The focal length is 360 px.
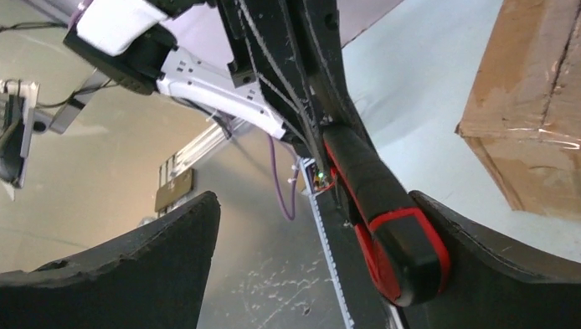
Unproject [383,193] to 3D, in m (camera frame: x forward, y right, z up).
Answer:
(0.119, 0.031, -0.010)

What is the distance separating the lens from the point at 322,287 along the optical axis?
56.4 centimetres

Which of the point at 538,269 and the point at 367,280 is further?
the point at 367,280

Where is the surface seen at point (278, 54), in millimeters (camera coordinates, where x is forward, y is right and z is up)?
(192, -6, 59)

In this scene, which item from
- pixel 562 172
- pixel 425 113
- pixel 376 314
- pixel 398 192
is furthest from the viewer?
pixel 425 113

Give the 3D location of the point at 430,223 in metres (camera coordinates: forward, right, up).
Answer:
(0.109, 0.043, -0.018)

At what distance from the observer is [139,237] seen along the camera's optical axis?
9.9 centimetres

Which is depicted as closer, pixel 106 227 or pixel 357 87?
pixel 357 87

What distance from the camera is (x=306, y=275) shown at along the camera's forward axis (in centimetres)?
59.4

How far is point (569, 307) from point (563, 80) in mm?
275

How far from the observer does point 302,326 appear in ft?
1.84

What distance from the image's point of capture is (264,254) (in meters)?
0.68

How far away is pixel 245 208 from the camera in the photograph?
0.76m

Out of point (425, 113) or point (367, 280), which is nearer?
point (367, 280)

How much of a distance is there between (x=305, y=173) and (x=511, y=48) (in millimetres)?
436

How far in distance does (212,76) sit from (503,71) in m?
0.37

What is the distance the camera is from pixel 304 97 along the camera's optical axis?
0.20 m

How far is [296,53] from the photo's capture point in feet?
0.63

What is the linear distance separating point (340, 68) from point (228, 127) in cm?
74.9

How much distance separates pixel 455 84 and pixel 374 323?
0.38m

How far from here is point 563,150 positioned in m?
0.26

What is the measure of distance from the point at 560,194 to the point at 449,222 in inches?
12.49

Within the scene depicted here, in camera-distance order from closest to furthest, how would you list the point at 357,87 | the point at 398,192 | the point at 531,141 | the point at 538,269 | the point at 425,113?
the point at 538,269
the point at 398,192
the point at 531,141
the point at 425,113
the point at 357,87
